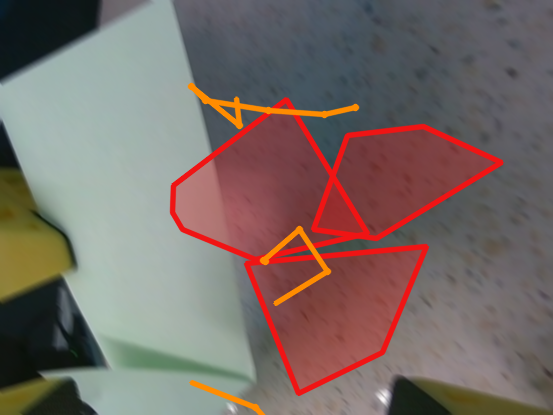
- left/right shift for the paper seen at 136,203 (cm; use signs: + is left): 2.8
